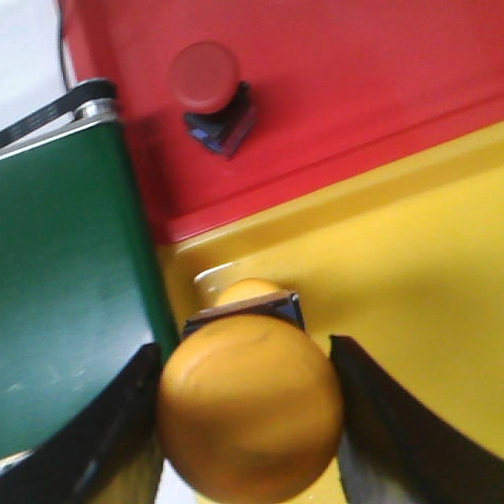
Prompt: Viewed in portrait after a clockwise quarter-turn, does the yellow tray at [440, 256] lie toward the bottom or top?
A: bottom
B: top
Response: A

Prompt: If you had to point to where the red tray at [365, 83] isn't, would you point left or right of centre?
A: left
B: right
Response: A

